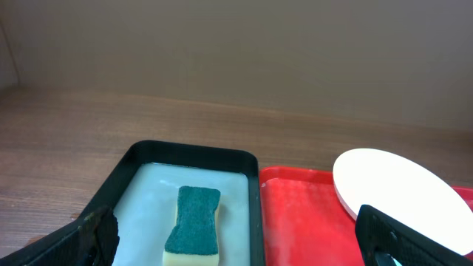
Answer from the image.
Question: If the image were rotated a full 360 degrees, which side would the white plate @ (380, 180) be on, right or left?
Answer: right

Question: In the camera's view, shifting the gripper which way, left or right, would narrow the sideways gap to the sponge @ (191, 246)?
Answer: left

